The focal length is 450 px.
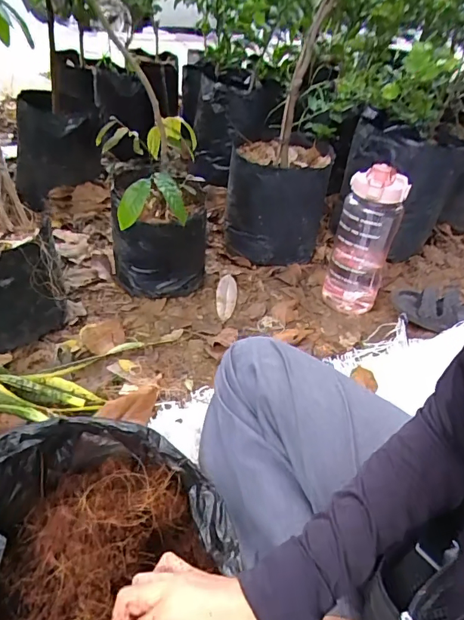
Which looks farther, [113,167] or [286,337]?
[113,167]

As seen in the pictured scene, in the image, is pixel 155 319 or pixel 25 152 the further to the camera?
pixel 25 152

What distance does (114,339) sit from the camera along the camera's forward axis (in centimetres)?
81.2

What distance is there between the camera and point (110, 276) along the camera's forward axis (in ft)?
3.18

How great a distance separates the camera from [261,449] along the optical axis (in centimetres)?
52.4

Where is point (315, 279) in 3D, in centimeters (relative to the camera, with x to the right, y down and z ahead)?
(19.5, -7.1, 106.6)

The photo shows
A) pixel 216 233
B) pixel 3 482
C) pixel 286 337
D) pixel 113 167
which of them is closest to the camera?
pixel 3 482

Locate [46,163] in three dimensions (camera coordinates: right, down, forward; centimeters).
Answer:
(-49.0, -38.6, 119.7)

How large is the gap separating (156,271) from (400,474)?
63.2 cm

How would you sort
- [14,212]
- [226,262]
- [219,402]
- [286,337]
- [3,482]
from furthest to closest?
1. [226,262]
2. [286,337]
3. [14,212]
4. [219,402]
5. [3,482]

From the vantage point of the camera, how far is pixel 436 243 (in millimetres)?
1279

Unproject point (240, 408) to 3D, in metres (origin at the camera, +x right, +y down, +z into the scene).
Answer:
(0.010, 0.120, 0.553)

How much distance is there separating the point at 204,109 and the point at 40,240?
0.84 m

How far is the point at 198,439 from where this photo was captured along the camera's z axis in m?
0.65

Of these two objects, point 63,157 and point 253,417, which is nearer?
point 253,417

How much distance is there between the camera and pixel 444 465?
377mm

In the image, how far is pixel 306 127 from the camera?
1.33 meters

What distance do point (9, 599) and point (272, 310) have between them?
0.66 meters

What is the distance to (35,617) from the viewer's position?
408mm

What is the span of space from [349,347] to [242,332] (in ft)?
0.68

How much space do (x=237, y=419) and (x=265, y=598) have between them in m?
0.22

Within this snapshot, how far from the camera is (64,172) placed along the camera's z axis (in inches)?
48.38
